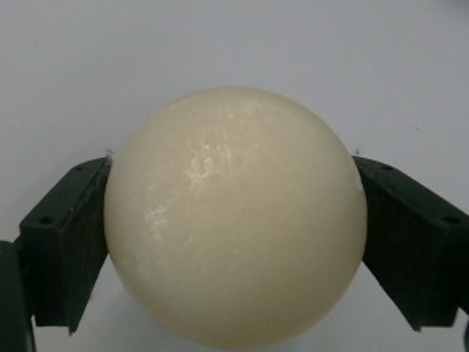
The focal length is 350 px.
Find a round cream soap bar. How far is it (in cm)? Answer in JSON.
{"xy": [235, 211], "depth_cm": 7.3}
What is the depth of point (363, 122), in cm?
18.7
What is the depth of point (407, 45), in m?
0.208
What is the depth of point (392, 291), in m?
0.080
